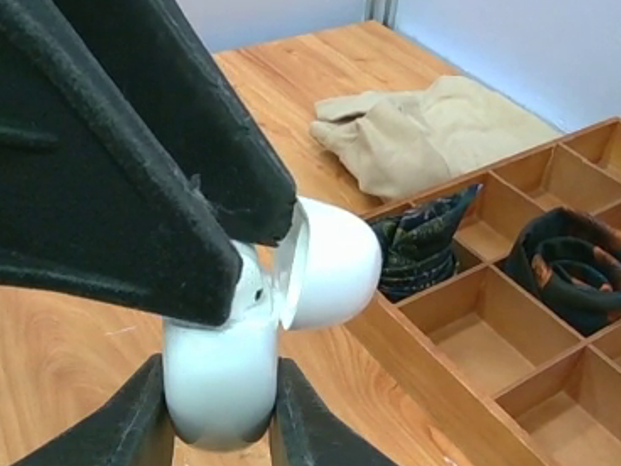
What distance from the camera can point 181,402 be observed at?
0.11 meters

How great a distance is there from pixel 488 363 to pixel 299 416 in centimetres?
37.2

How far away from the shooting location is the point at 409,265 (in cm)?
44.2

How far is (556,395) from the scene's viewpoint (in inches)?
16.89

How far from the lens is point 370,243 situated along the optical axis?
11.6 centimetres

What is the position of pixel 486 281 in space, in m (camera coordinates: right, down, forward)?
(0.121, 0.034, 0.466)

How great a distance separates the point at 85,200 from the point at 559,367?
1.218 ft

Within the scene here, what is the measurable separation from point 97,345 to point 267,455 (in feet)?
0.48

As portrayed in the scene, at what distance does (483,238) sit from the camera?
0.56m

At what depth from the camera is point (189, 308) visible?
0.10m

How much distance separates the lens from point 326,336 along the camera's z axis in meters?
0.47

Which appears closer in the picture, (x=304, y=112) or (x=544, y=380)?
(x=544, y=380)

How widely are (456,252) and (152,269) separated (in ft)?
1.33

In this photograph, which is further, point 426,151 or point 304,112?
point 304,112

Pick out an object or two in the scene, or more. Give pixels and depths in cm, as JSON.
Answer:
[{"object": "white charging case", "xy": [220, 385], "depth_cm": 10.5}]

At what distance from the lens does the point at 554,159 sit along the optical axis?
1.968 feet

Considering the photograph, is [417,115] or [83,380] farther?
[417,115]

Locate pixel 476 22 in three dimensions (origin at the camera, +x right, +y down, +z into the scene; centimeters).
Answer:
(19.3, -24.4, 80.9)
